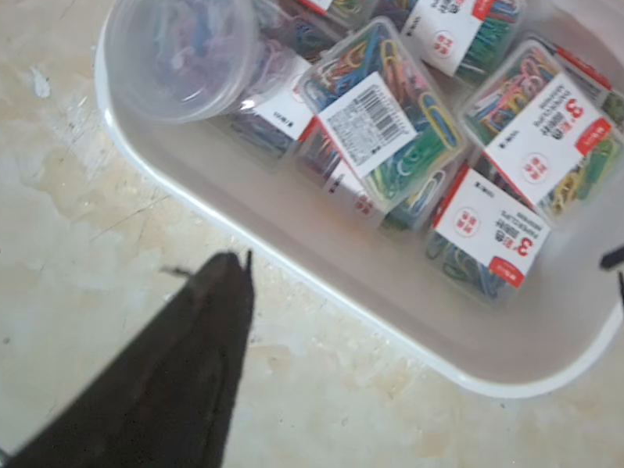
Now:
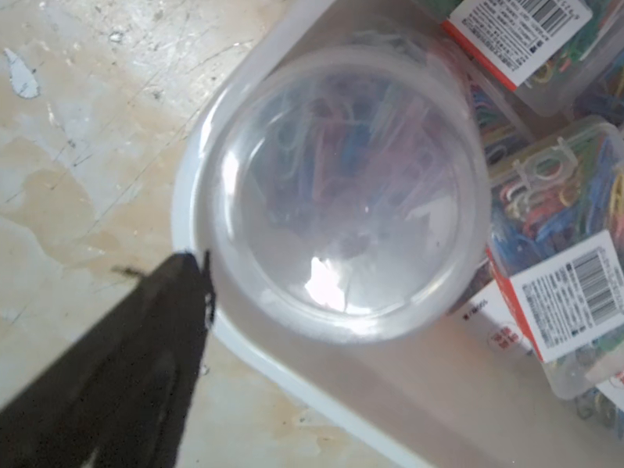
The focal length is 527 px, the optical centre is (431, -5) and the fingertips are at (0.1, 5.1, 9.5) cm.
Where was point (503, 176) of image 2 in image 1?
[318, 63]
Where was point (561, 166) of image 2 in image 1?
[350, 46]
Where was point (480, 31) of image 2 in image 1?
out of view
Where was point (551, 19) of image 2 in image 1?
out of view
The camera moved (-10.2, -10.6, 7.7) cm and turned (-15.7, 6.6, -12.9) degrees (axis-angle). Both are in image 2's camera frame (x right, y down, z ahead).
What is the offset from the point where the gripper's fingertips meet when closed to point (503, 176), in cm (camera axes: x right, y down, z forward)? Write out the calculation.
Match in image 1: (318, 63)
Lens distortion: small
With the camera's turn undone = (318, 63) rotated by (15.7, -6.6, 12.9) degrees = (255, -117)
Parallax in y = -117 - 176 = -293 px
Pixels from centre = -117 - (-5) = -112 px
Depth = (focal length * move down - pixels from centre * move ahead) / parallax = (527 * (-10.6) - (-112) * 7.7) / (-293) = (-5586.2 - (-862.4)) / (-293) = -4723.8 / (-293) = 16.1 cm
Right of the camera ≈ 2.2 cm
Down from the camera ≈ 5.2 cm
From the fingertips = (right, down, depth) - fingertips = (2.2, 5.2, 16.1) - (0.1, 5.1, 9.5) = (2.1, 0.1, 6.6) cm
Would the fingertips close on that exact spot? no
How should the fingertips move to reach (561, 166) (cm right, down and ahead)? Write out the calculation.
Match in image 1: (350, 46)
Lens distortion: small
With the camera's turn undone = (350, 46) rotated by (15.7, -6.6, 12.9) degrees = (292, -127)
Parallax in y = -127 - 166 = -293 px
Pixels from centre = -127 - (-5) = -122 px
Depth = (focal length * move down - pixels from centre * move ahead) / parallax = (527 * (-10.6) - (-122) * 7.7) / (-293) = (-5586.2 - (-939.4)) / (-293) = -4646.8 / (-293) = 15.9 cm
Right of the camera ≈ 3.9 cm
Down from the camera ≈ 4.8 cm
From the fingertips = (right, down, depth) - fingertips = (3.9, 4.8, 15.9) - (0.1, 5.1, 9.5) = (3.8, -0.3, 6.4) cm
Would the fingertips close on that exact spot? no
